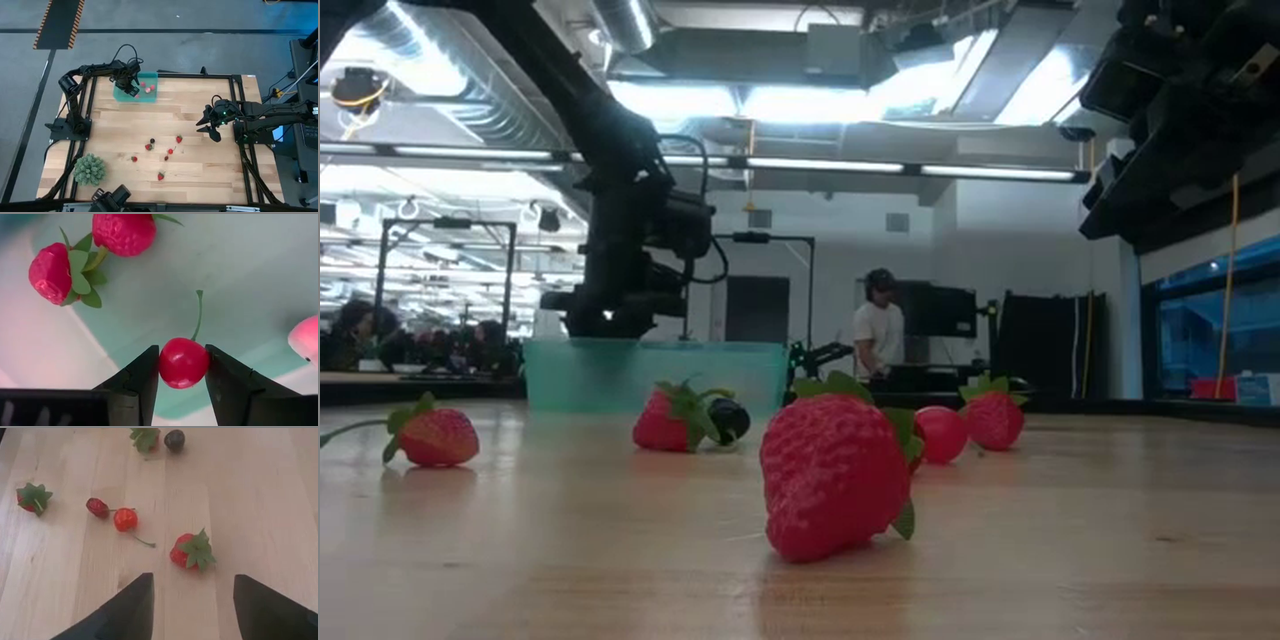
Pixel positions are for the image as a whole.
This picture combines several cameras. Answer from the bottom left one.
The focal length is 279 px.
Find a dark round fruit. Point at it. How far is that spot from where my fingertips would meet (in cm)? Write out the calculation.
Where the fingertips would meet: at (194, 594), depth ≈ 10.9 cm
Dark round fruit: at (174, 440), depth ≈ 31.4 cm
Forward = object depth − fingertip depth = 31.4 − 10.9 = 20.5 cm
Right of the fingertips ≈ -0.2 cm
Down from the fingertips ≈ -13.9 cm
Distance = √(forward² + right² + down²) = √(20.5² + (-0.2)² + (-13.9)²) = 24.8 cm
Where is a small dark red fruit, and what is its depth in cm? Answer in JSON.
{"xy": [97, 508], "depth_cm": 30.0}
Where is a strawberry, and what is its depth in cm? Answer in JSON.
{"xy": [190, 551], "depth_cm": 23.7}
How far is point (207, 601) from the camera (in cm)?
24.1
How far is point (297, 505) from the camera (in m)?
0.258
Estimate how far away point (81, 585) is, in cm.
28.3
